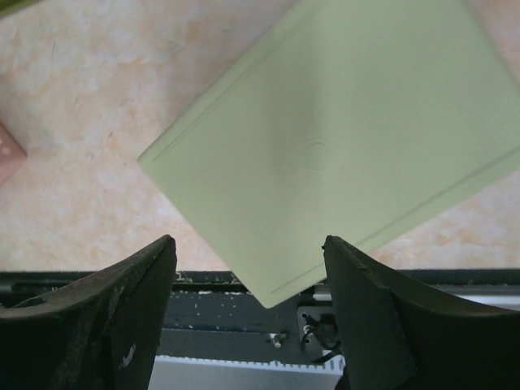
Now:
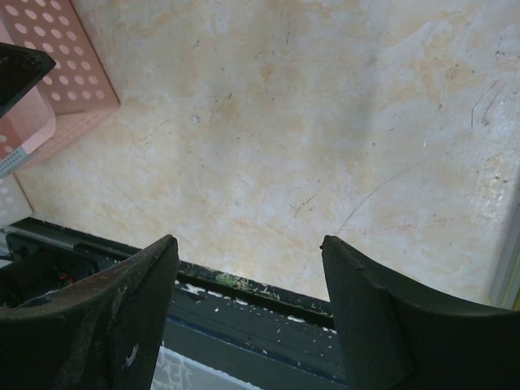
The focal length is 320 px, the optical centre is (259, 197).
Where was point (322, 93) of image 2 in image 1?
[172, 121]
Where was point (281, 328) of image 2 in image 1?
[197, 303]
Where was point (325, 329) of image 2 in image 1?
[227, 293]
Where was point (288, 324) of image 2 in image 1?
[200, 298]
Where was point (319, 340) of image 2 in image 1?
[225, 303]
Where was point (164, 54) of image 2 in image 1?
[53, 111]
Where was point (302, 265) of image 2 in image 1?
[197, 248]
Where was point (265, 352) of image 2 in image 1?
[191, 326]
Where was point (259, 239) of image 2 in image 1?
hidden
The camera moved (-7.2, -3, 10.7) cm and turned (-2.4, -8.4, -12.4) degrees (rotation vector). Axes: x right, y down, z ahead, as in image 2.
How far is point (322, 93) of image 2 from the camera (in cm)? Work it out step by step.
Same point in image 1: (172, 121)
Lens distortion: small
Without the rotation = (172, 121) rotated by (2.4, 8.4, 12.4) degrees = (239, 97)
Parallax in x = 239 − 322 = -83 px
Pixels from centre = 239 − 259 = -20 px
Depth = (focal length × move right − pixels from centre × move ahead) / parallax = (320 × (-7.2) − (-20) × 10.7) / (-83) = (-2304 − (-214)) / (-83) = -2090 / (-83) = 25.2 cm
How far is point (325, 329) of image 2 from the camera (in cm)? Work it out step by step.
Same point in image 1: (227, 293)
Lens distortion: small
Without the rotation = (227, 293) rotated by (2.4, 8.4, 12.4) degrees = (256, 274)
Parallax in x = 256 − 325 = -69 px
Pixels from centre = 256 − 259 = -3 px
Depth = (focal length × move right − pixels from centre × move ahead) / parallax = (320 × (-7.2) − (-3) × 10.7) / (-69) = (-2304 − (-32.1)) / (-69) = -2271.9 / (-69) = 32.9 cm
